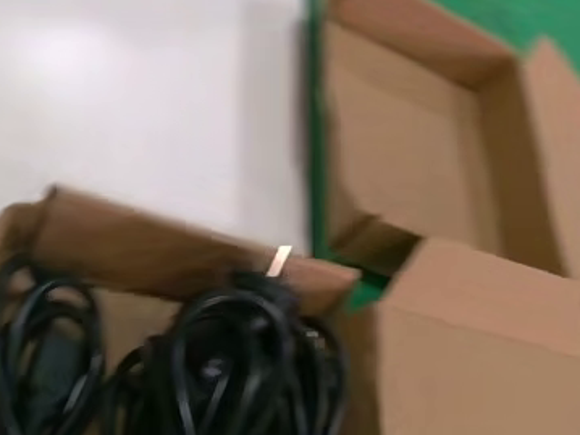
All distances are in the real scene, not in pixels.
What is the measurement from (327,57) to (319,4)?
0.075m

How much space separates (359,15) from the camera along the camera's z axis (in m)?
0.551

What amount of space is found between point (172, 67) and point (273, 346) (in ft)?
0.793

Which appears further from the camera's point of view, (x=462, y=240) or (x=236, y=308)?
(x=462, y=240)

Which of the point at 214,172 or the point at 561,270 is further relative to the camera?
the point at 561,270

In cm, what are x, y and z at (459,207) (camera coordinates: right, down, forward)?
(13.7, -0.7, 52.8)

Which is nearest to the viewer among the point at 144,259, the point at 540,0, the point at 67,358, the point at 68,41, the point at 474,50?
the point at 67,358

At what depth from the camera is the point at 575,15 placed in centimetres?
85.6

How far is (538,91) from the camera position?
0.594 metres

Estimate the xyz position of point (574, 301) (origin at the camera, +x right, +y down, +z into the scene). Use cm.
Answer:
(18.7, 5.6, 43.0)

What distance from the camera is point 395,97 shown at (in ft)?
1.812

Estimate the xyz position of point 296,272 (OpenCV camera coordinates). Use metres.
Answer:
(0.003, 0.030, 0.344)

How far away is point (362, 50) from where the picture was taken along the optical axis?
21.95 inches

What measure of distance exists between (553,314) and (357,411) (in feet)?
0.532

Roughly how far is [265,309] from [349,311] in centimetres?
10.3

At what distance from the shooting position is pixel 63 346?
0.285 meters

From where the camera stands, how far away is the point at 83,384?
0.276 m

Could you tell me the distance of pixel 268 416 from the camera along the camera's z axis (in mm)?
266

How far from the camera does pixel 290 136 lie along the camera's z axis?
0.469 metres

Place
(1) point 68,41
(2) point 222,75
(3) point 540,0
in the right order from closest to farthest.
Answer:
(1) point 68,41 < (2) point 222,75 < (3) point 540,0

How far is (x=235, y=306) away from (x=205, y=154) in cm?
16.1

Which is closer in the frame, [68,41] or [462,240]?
[68,41]

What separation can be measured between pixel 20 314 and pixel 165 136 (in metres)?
0.172
